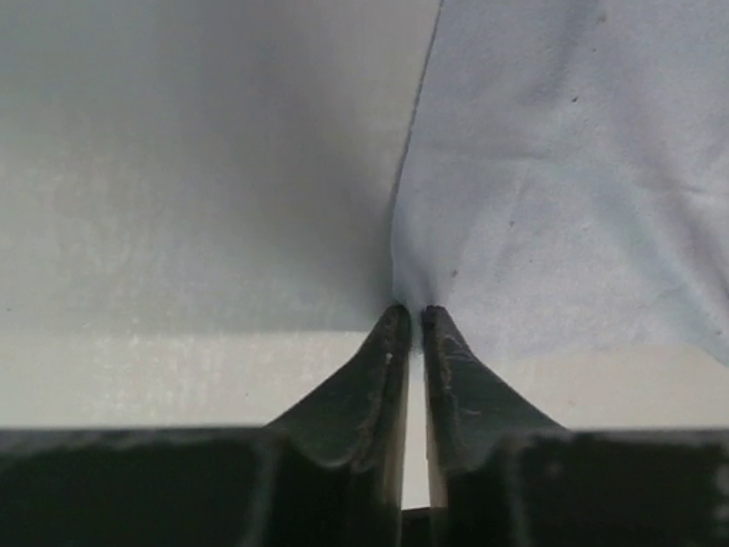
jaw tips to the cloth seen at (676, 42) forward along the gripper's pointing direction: 3.7 centimeters.
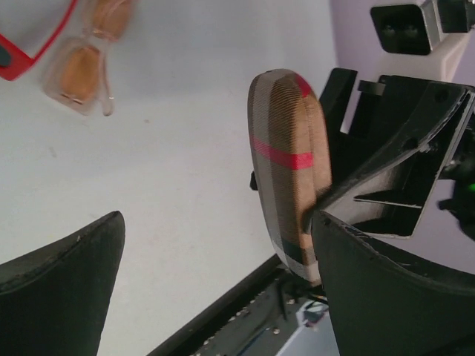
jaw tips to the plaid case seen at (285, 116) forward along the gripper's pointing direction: 5.1 centimeters.
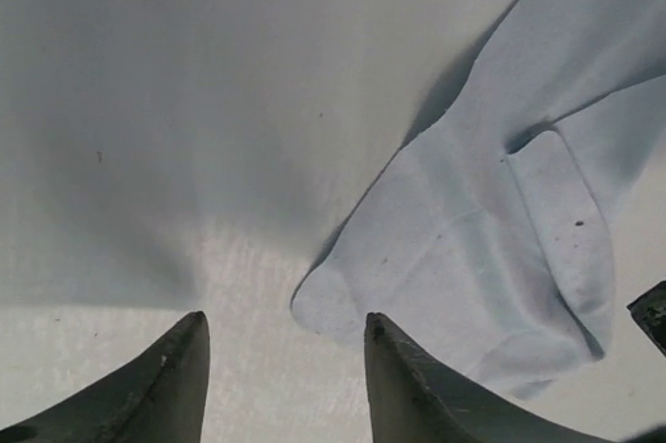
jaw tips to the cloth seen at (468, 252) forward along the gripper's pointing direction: 3.3 centimeters.
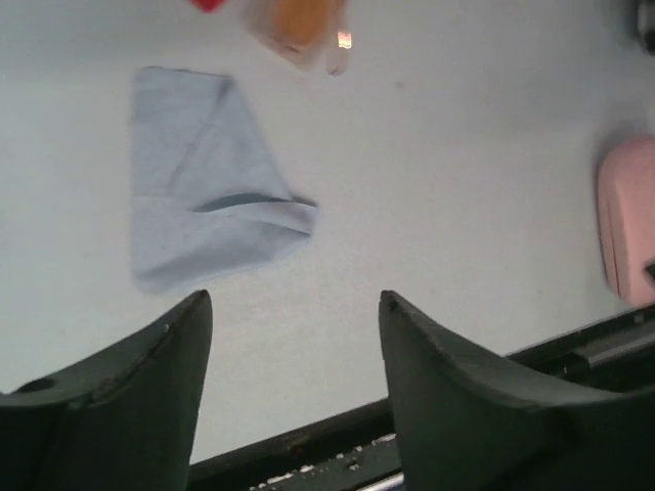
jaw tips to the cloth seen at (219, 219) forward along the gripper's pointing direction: 11.2 centimeters.
